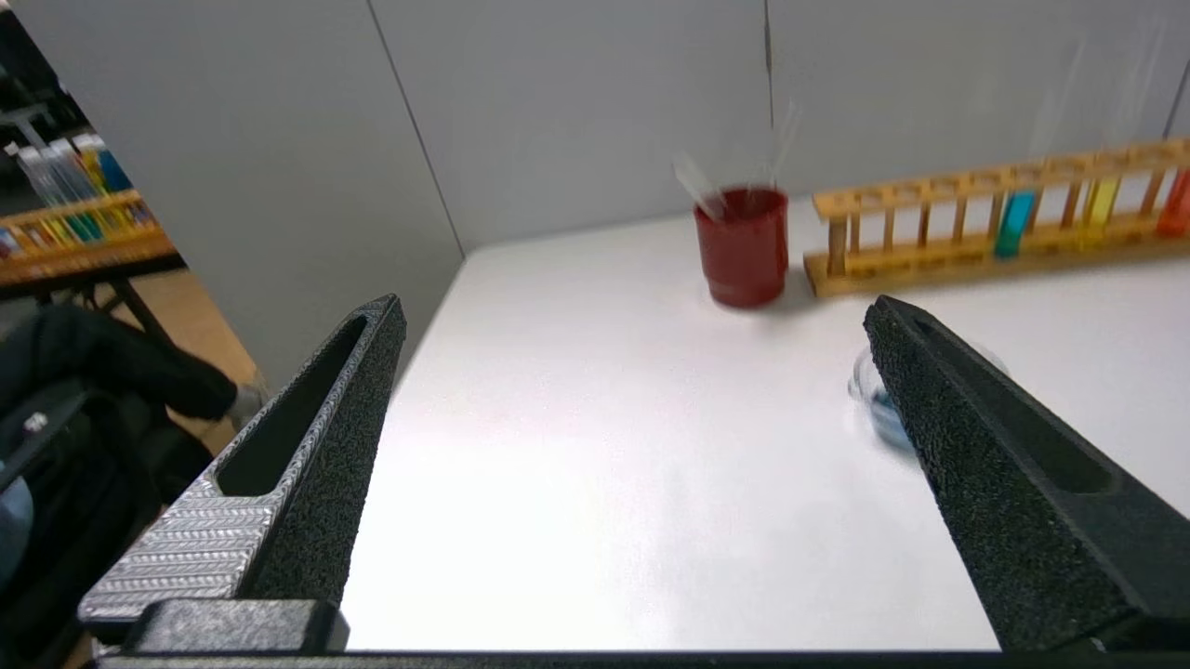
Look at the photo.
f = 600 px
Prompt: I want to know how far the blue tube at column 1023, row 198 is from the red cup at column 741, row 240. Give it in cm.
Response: It's about 22.3 cm.

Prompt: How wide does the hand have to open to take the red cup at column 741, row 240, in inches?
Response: 2.9 in, roughly.

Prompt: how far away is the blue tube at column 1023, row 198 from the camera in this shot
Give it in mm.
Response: It's 475 mm away.

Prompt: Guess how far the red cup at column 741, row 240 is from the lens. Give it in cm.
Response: I'd say 50.6 cm.

